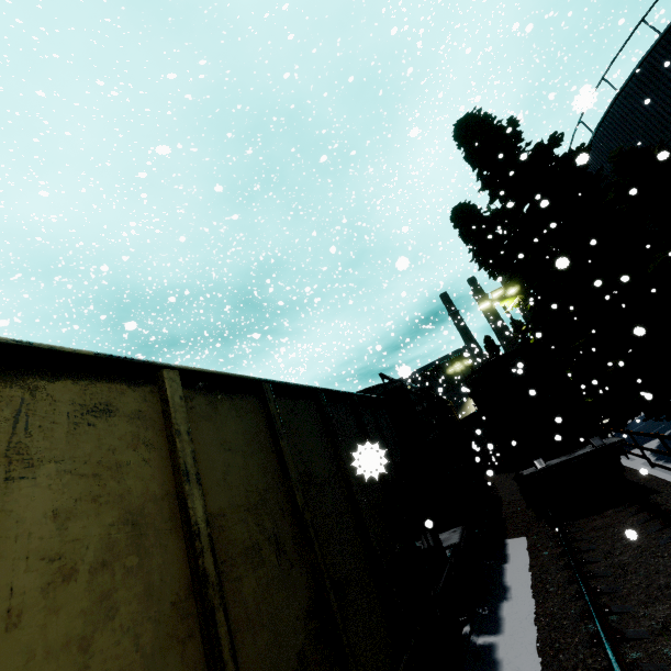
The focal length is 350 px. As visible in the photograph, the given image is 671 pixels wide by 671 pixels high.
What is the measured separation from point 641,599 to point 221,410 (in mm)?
7073

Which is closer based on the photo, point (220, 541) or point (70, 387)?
point (70, 387)

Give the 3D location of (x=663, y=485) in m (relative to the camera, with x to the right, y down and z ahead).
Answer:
(9.22, 4.23, 9.81)

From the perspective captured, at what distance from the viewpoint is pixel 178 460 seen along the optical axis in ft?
7.50

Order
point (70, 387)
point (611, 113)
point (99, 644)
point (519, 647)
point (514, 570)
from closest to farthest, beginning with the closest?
point (99, 644), point (70, 387), point (519, 647), point (514, 570), point (611, 113)

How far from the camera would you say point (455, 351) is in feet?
189

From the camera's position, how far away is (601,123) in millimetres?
15993

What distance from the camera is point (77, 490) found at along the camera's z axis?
5.86 feet

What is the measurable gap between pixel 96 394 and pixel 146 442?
1.36ft

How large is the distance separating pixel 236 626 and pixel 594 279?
657 inches

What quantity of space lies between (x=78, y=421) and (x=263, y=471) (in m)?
1.51

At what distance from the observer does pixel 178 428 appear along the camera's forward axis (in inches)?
94.2

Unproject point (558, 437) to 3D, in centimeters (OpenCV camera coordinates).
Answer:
(502, 230, 788)

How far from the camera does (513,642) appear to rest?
5.71 m

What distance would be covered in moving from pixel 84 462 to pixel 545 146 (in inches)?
764

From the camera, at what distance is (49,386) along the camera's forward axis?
1911 millimetres

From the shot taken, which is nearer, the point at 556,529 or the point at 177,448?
the point at 177,448

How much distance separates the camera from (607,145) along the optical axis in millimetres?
16185

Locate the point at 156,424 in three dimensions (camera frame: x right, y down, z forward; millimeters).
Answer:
(-1190, 592, 2358)

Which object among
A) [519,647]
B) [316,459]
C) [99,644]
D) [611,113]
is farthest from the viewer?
[611,113]

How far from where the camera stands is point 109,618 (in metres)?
1.65

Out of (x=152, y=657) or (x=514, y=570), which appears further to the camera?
(x=514, y=570)

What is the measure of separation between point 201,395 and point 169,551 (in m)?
1.11
